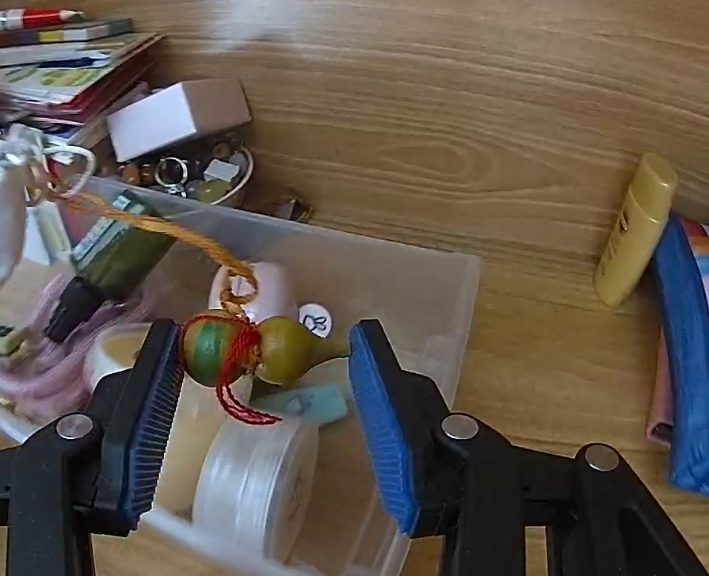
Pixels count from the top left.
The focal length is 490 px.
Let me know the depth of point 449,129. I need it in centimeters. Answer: 30.8 cm
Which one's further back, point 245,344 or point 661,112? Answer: point 661,112
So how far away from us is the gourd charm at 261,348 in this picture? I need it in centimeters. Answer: 11.4 cm
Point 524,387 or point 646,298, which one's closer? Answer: point 524,387
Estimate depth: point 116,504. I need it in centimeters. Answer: 6.4 cm
